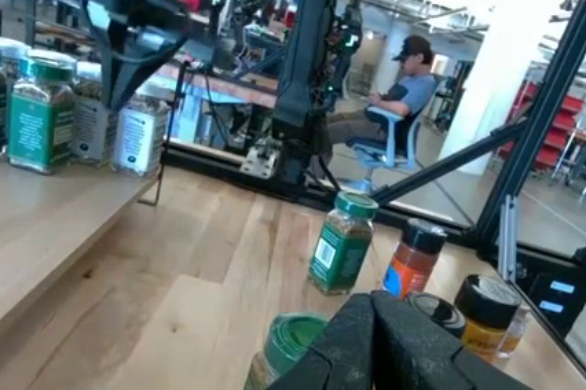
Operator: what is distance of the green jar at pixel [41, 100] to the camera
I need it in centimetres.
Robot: That's 41.7 centimetres.
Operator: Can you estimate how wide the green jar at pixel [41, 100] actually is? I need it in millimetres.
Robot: I'd put it at 58 millimetres.
